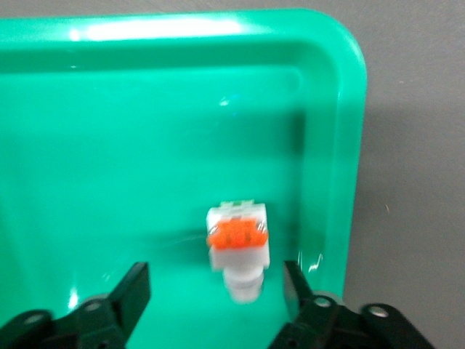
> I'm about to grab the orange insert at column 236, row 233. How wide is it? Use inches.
0.7 in
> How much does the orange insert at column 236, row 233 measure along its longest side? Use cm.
3.3 cm
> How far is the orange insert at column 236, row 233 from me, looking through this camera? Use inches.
6.5 in
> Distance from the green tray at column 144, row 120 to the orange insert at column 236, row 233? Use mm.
89 mm
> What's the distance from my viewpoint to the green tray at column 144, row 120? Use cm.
17.3 cm
